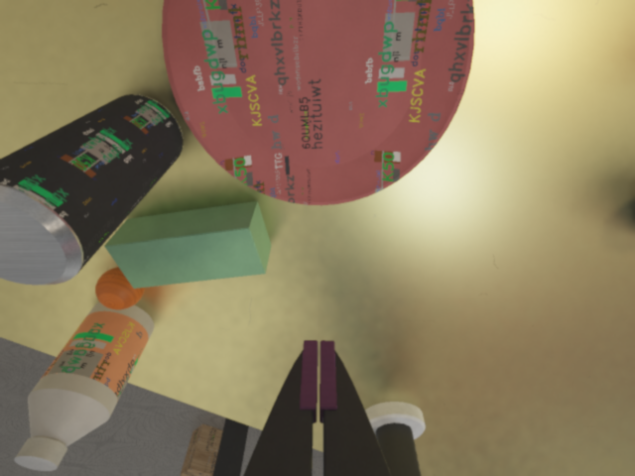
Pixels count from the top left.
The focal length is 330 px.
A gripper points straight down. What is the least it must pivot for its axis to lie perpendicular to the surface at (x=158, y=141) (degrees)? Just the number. 90
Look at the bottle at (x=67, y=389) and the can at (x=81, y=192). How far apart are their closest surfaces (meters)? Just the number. 0.173
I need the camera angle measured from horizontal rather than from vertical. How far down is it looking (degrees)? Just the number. 53
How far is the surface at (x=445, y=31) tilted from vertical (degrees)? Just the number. 67
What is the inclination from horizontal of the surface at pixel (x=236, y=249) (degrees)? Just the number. 0
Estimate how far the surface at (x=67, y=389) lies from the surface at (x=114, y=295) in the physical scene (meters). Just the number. 0.082
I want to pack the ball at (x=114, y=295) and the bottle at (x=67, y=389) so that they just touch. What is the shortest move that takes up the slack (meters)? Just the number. 0.026
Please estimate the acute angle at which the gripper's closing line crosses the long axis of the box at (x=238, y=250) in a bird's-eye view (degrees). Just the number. 10
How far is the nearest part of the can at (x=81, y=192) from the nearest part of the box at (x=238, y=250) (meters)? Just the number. 0.042
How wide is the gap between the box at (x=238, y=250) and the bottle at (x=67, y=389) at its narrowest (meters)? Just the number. 0.075
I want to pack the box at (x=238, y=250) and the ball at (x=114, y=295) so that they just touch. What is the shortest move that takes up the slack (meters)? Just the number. 0.013
